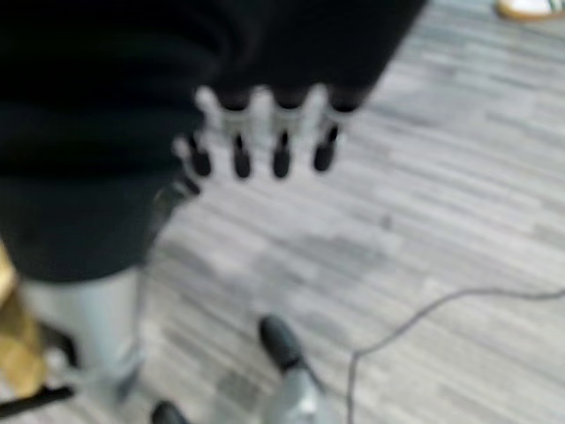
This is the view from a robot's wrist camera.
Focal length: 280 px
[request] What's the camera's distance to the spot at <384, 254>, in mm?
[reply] 638 millimeters, roughly.
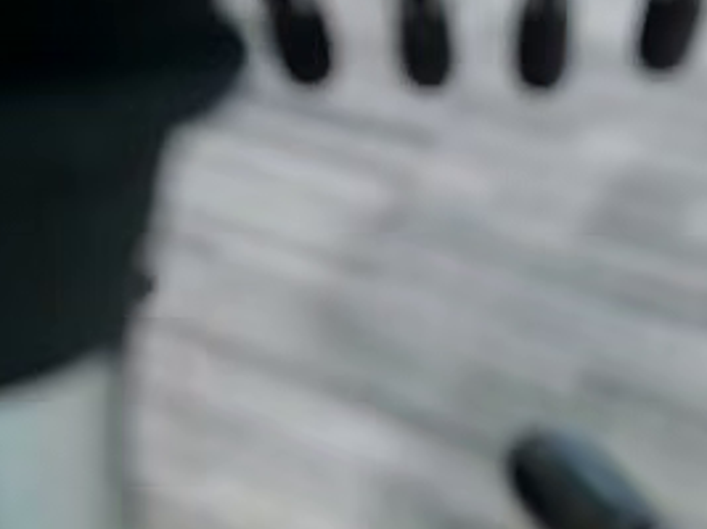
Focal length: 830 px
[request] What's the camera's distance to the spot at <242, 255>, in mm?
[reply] 771 millimeters, roughly.
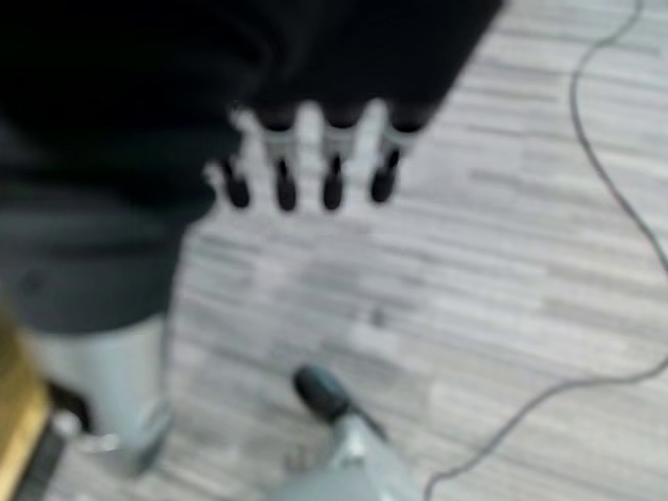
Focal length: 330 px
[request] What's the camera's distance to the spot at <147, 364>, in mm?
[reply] 130 millimeters, roughly.
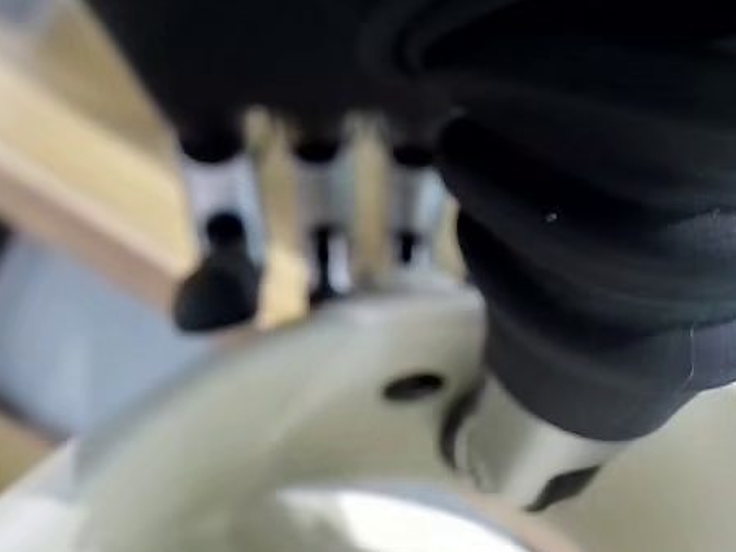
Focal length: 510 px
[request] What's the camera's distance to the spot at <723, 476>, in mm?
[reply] 123 millimeters, roughly.
